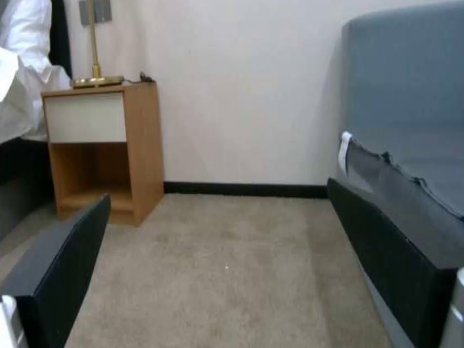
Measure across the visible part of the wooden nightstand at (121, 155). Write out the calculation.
True size ≈ 48.5 cm
Endpoints: (51, 162), (161, 152)
Apparent size = √((161 − 51)² + (162 − 152)²) = 110 px
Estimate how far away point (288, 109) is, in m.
1.209
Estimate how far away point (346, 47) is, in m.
1.014
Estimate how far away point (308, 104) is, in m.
1.185
